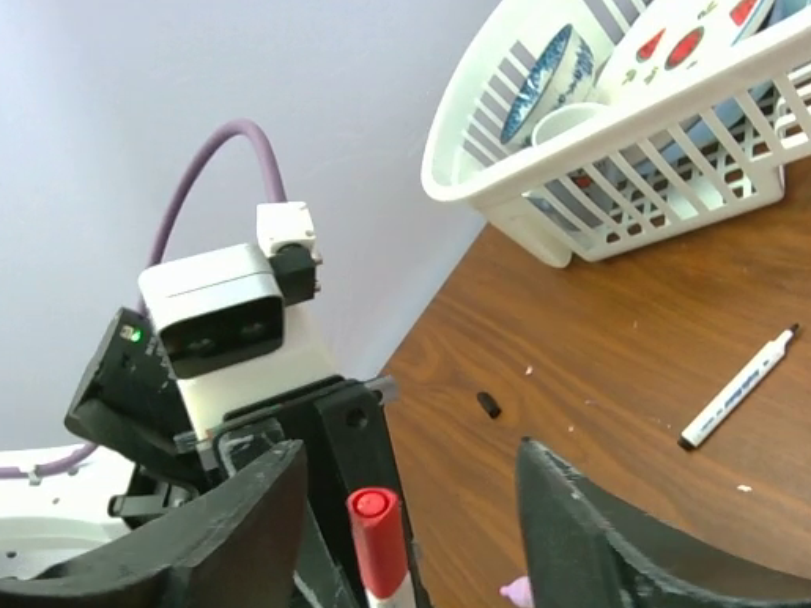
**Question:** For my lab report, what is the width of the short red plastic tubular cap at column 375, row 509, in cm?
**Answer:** 1.2 cm.

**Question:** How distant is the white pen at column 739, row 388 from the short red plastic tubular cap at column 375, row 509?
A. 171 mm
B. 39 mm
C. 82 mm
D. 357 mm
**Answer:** D

